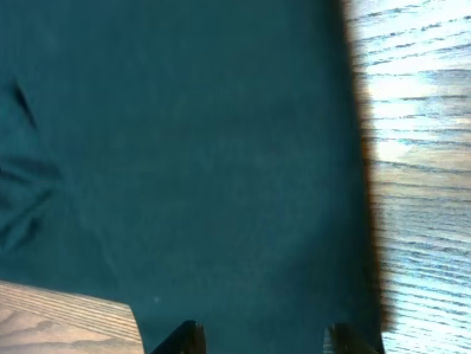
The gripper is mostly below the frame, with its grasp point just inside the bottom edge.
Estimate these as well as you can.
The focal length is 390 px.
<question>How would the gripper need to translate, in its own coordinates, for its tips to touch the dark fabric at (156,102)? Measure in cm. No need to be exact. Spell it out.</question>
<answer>Five centimetres to the left, four centimetres up, twelve centimetres forward.</answer>
